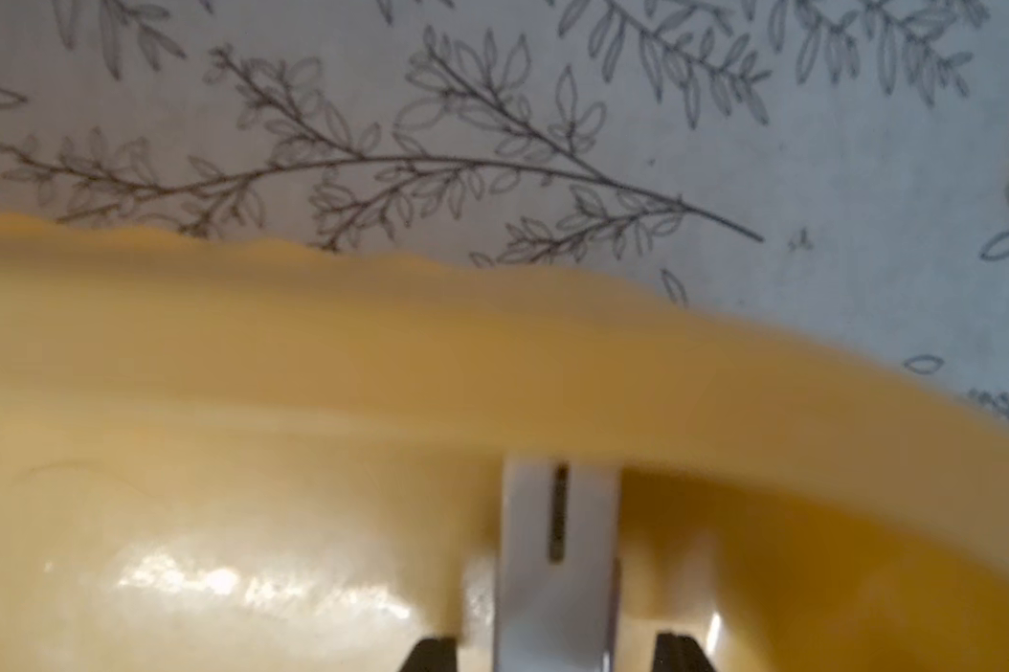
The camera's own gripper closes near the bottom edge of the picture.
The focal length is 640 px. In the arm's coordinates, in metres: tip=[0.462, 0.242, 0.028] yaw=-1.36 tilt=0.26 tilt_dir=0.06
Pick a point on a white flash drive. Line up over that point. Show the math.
White flash drive: at (554, 626)
Going straight down, the gripper lands at: (558, 670)
Error right in the picture ≈ -0.001 m
Error up in the picture ≈ 0.013 m
Picture right, in the arm's axes = (cos(yaw), sin(yaw)) = (cos(-1.36), sin(-1.36)) = (0.209, -0.978)
Picture up, in the arm's axes = (-sin(yaw), cos(yaw)) = (0.978, 0.209)
Move = error right × picture right + error up × picture up = -0.001 × (0.209, -0.978) + 0.013 × (0.978, 0.209) = (0.013, 0.004) m
New position = tip + move = (0.462, 0.242) + (0.013, 0.004) = (0.475, 0.246) m
Length of the move = √(0.013² + 0.004²) = 0.014 m
Lined up before moving (within 0.02 m)? 0.014 < 0.02, so yes
